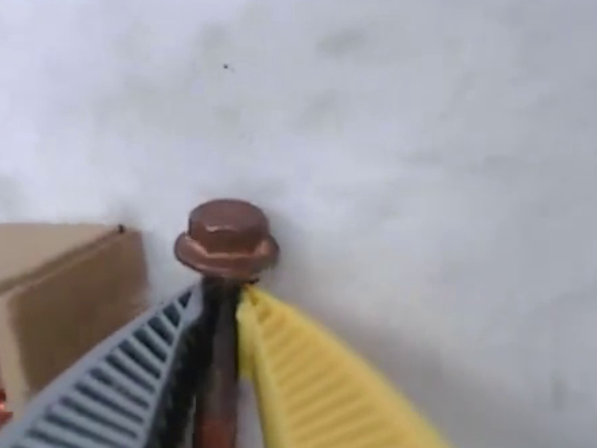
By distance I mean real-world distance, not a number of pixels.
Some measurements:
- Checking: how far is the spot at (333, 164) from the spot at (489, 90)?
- 3.7 centimetres
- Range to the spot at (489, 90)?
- 13.4 centimetres
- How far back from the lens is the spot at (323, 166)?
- 14.3 centimetres
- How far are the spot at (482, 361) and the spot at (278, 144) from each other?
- 7.0 centimetres
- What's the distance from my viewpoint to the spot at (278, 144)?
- 14.2 centimetres
